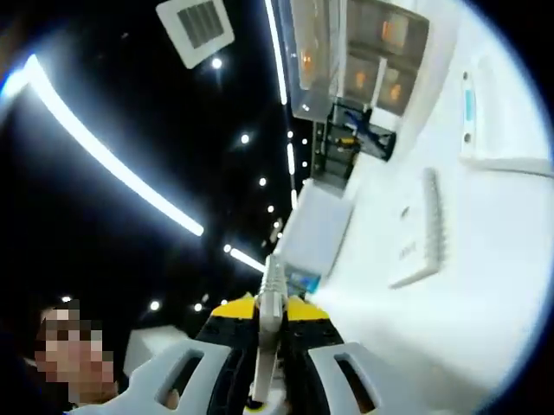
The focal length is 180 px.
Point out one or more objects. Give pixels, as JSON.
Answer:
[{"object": "white wall", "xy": [486, 285]}, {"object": "dark ceiling", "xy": [104, 250]}, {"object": "square air vent", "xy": [196, 28]}]

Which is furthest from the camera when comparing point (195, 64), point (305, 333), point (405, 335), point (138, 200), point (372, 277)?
point (138, 200)

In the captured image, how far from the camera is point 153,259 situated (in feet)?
7.54

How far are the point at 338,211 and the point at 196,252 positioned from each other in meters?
3.00

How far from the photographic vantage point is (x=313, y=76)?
0.20m

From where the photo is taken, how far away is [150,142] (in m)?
1.74

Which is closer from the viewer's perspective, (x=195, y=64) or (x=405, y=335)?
(x=405, y=335)

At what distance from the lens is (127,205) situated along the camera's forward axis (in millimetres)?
1748

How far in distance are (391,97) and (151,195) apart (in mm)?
2131

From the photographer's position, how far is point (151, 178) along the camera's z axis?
194.2 cm

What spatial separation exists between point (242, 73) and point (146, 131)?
6.464 ft

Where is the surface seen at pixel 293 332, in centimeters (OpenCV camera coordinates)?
(0.9, 5.2, 6.8)

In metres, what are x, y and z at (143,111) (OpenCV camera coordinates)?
(-1.475, -1.169, 1.480)

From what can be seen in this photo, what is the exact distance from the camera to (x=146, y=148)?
1.73m

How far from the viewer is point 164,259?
2.48 m

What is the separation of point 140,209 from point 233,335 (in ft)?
8.25

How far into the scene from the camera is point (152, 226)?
2175 mm

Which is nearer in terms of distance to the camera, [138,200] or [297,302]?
[297,302]
